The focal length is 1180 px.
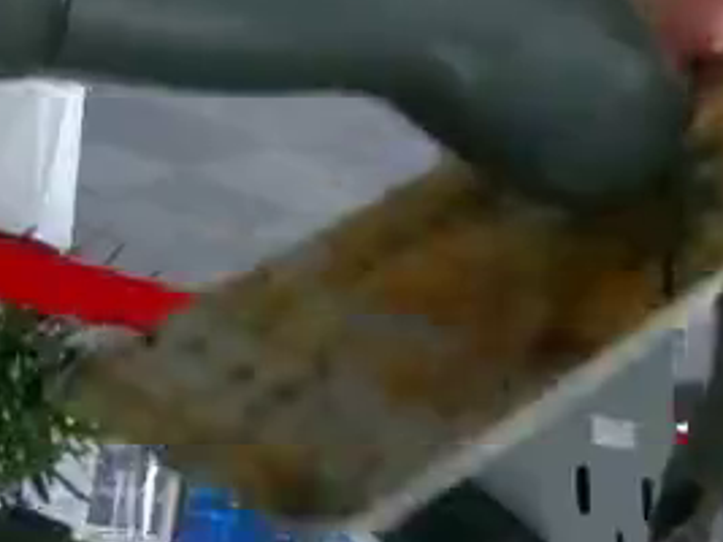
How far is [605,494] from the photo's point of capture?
3.627 feet

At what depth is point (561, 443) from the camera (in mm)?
1109

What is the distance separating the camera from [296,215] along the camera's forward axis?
3791 mm

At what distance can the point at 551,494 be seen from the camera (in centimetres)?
108.5

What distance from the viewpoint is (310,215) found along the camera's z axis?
3.770 meters

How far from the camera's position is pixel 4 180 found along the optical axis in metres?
2.720

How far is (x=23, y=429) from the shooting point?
2.741 m

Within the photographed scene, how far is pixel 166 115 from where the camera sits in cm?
314.2

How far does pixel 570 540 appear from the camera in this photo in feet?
3.519
